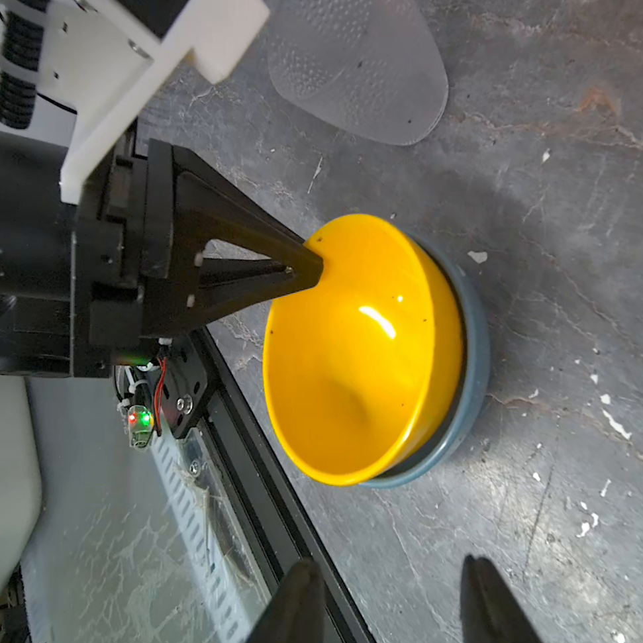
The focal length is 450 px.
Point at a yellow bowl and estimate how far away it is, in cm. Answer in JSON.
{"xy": [365, 338], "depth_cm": 24.4}
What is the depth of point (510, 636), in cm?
7.0
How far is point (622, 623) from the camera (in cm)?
17.6
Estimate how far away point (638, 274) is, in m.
0.184
